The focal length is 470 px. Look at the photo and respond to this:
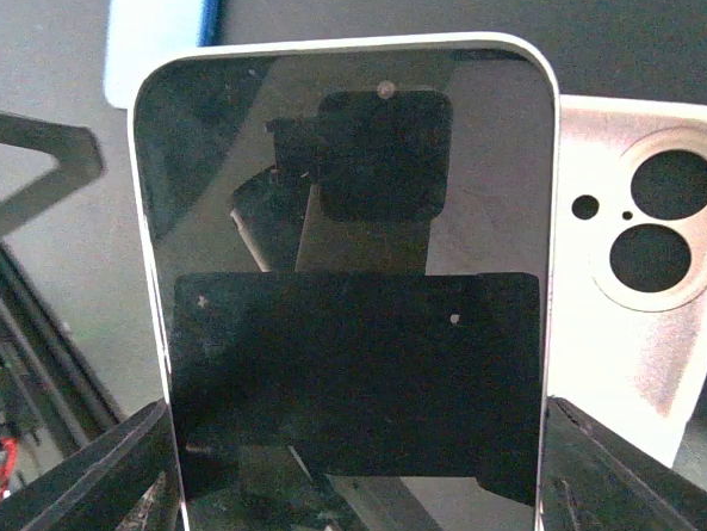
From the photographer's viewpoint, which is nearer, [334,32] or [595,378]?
[595,378]

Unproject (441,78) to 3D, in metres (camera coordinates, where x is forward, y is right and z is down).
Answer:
(0.074, 0.014, -0.030)

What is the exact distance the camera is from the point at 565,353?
123 millimetres

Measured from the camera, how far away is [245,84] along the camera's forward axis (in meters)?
0.077

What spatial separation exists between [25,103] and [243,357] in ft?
1.011

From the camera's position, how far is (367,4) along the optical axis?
152mm

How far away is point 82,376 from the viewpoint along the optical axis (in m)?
0.268

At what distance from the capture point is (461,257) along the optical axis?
7.9 cm

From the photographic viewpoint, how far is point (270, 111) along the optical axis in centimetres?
7.7

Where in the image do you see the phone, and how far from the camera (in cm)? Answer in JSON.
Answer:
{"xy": [348, 273], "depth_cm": 8.1}

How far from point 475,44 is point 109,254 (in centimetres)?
23.0

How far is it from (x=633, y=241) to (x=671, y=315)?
19mm

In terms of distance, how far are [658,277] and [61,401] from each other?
12.15 inches

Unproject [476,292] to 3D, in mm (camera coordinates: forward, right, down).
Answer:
(80, 21, 5)

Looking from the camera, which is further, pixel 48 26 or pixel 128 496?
pixel 48 26

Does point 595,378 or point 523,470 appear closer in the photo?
point 523,470

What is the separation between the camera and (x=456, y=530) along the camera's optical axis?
88 mm

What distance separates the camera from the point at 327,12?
0.161 meters
